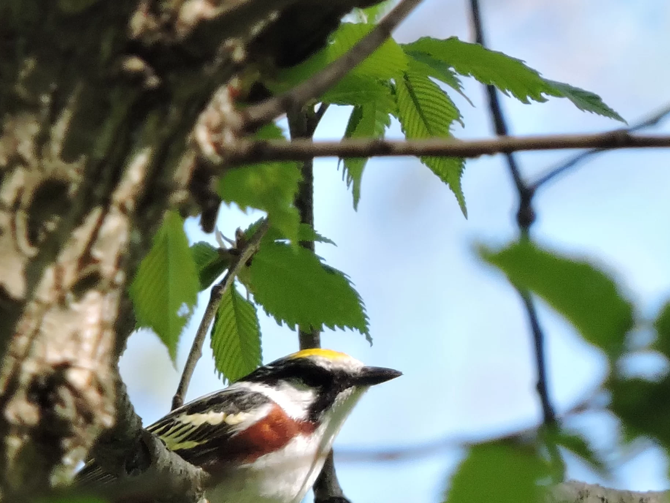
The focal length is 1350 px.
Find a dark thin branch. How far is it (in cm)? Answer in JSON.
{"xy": [213, 310], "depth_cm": 34.6}
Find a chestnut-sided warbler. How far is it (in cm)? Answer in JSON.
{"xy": [263, 435], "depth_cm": 41.6}
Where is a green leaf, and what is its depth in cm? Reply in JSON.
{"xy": [505, 74], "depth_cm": 29.7}
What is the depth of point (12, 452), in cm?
23.2
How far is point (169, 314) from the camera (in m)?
0.288
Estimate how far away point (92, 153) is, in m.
0.229
